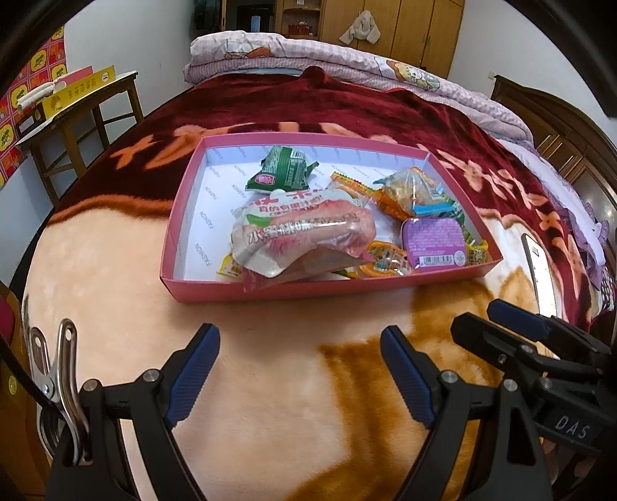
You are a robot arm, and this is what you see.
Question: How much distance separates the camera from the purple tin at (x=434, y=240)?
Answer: 164 mm.

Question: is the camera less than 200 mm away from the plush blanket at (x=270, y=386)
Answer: Yes.

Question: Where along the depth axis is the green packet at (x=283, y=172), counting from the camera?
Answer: 183 mm.

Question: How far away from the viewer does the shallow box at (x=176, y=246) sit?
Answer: 146 mm.

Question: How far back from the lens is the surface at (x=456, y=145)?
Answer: 402 mm.

